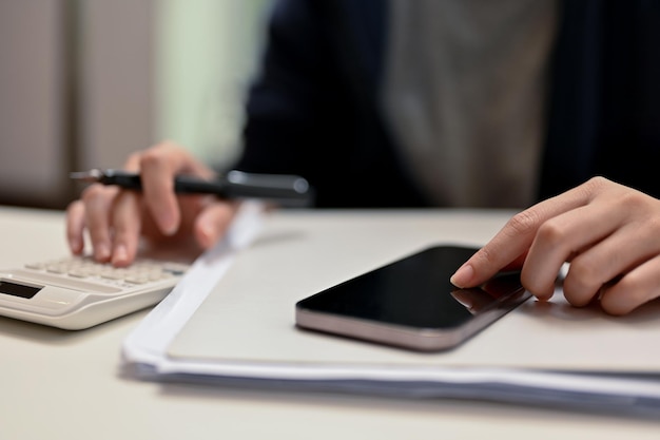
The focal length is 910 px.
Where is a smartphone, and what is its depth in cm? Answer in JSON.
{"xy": [411, 302], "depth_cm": 37.6}
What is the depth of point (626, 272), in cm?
38.9
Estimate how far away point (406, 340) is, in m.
0.350
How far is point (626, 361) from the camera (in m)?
0.341
